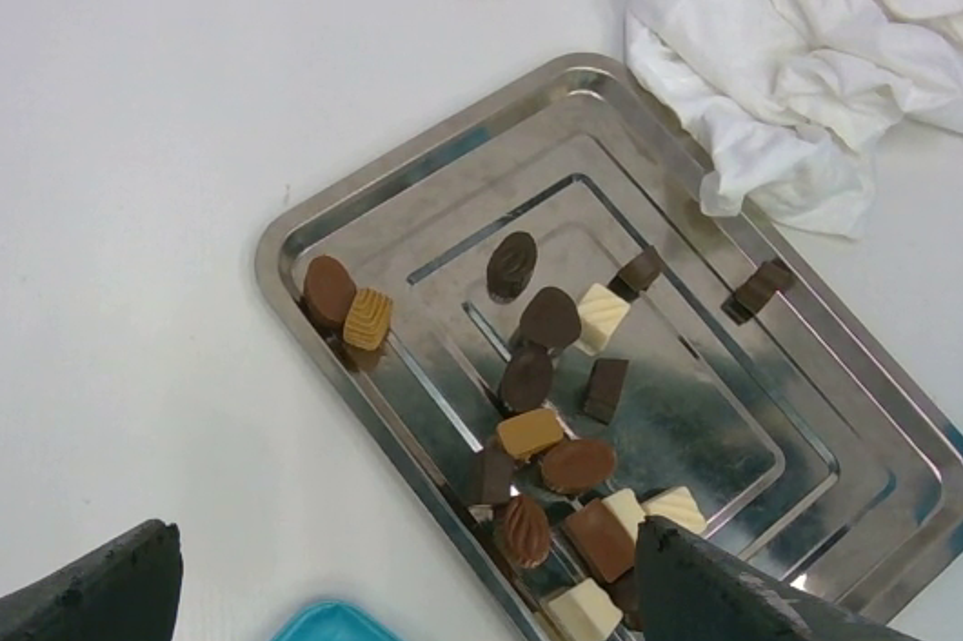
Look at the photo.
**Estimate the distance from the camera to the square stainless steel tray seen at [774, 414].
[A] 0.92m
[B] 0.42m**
[B] 0.42m

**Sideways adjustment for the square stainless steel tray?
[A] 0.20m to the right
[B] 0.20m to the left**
[A] 0.20m to the right

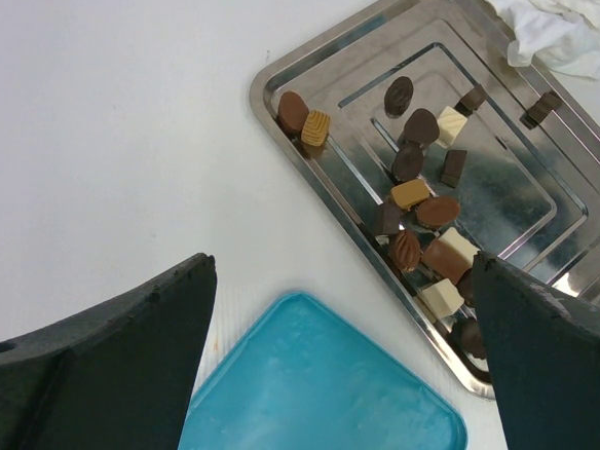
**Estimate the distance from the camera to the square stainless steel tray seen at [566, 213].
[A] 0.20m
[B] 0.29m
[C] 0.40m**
[C] 0.40m

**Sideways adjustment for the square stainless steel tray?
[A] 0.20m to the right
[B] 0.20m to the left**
[A] 0.20m to the right

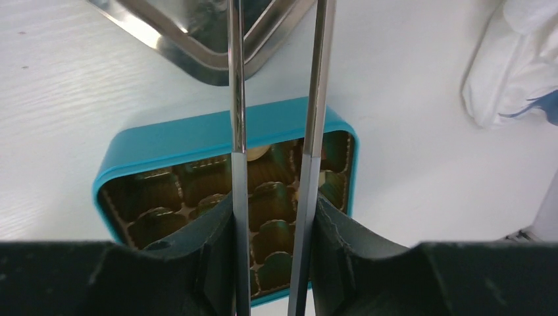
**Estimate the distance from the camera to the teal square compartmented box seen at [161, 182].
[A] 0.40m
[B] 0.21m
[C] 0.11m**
[B] 0.21m

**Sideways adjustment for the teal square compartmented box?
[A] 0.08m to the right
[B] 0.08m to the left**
[B] 0.08m to the left

